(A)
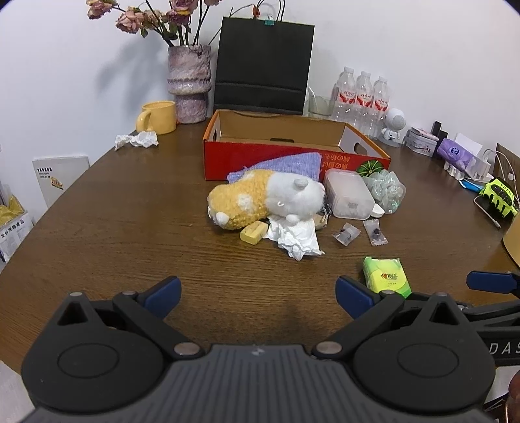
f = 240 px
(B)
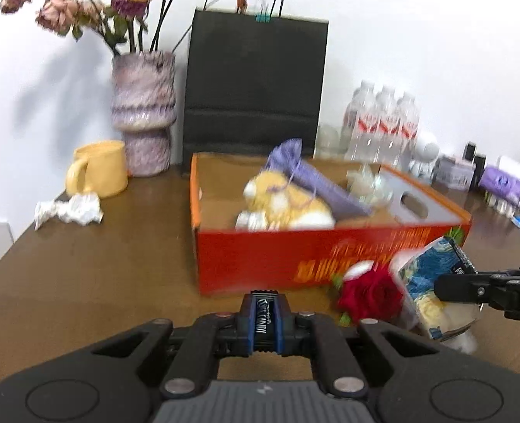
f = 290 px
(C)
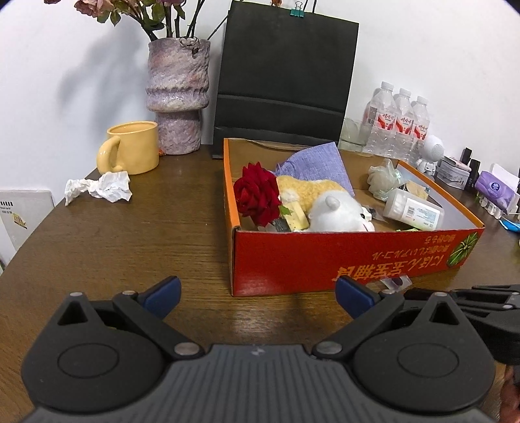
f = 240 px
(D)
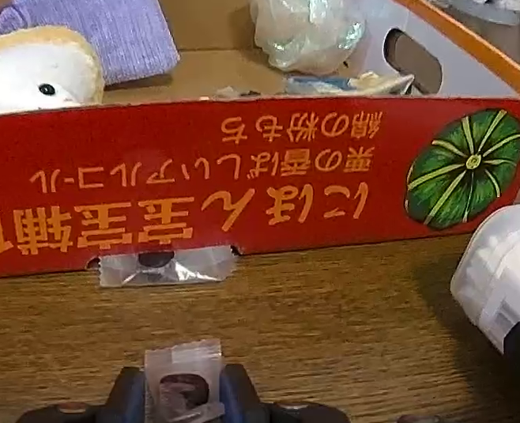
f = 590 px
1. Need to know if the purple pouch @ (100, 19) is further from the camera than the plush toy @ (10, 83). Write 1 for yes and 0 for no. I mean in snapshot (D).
1
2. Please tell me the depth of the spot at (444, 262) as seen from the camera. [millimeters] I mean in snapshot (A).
288
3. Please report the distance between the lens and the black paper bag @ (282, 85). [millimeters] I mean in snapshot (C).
411
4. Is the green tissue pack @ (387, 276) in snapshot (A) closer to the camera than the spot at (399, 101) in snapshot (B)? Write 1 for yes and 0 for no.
1
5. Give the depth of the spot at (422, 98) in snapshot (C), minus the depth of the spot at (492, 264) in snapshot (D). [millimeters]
306
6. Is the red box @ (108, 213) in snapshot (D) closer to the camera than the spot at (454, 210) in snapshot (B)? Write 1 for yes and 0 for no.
1
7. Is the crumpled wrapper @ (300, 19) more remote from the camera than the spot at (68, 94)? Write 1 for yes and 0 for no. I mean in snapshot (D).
1
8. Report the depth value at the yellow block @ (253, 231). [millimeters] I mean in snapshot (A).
289
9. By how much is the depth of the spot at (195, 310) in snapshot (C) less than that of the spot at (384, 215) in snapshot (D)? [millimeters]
58
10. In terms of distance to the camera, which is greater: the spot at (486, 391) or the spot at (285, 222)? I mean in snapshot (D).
spot at (285, 222)
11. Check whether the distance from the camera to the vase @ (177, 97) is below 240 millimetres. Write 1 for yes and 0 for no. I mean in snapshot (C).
0
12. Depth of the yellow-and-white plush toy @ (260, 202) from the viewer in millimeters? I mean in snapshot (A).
285
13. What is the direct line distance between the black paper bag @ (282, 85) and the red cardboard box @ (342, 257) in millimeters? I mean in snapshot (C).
364
